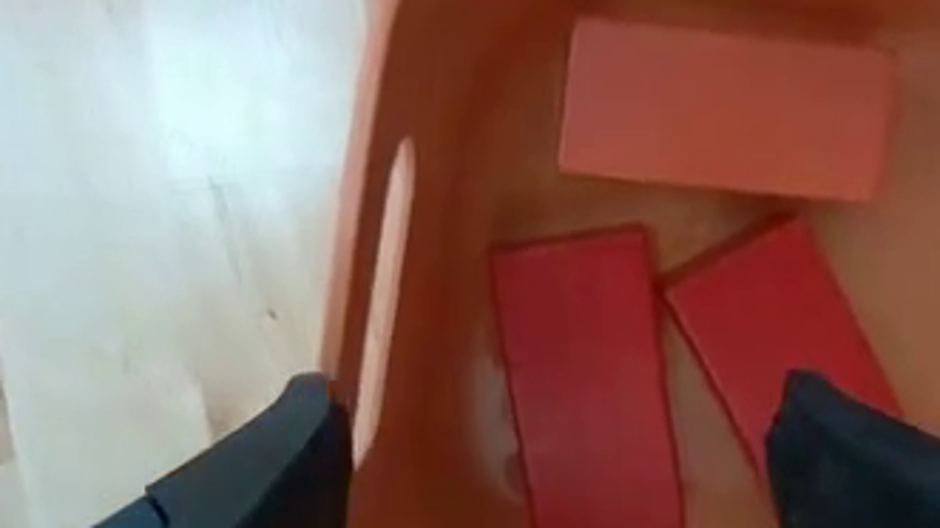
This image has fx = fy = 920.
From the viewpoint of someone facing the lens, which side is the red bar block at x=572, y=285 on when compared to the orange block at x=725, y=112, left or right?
Right.

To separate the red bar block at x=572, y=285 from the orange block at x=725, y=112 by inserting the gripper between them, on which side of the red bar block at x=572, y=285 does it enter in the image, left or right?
Right.

